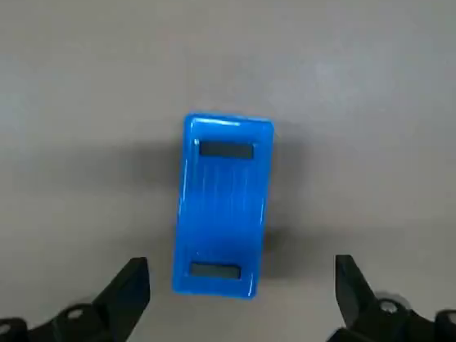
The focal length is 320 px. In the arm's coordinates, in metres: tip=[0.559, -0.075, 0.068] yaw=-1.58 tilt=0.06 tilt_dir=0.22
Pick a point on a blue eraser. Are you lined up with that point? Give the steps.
Blue eraser: at (227, 149)
Spot straight below the gripper: (248, 238)
Error right in the image: about -0.011 m
Error up in the image: about 0.052 m
Image right, in the arm's axes = (cos(yaw), sin(yaw)) = (cos(-1.58), sin(-1.58)) = (-0.009, -1.000)
Image up, in the arm's axes = (-sin(yaw), cos(yaw)) = (1.000, -0.009)
Move = error right * image right + error up * image up = -0.011 * (-0.009, -1.000) + 0.052 * (1.000, -0.009) = (0.052, 0.011) m
Goal = tip + move = (0.559, -0.075) + (0.052, 0.011) = (0.611, -0.064) m
Length of the move = sqrt(0.052^2 + 0.011^2) = 0.053 m
Lined up (within 0.02 m)? 0.053 >= 0.02, so no
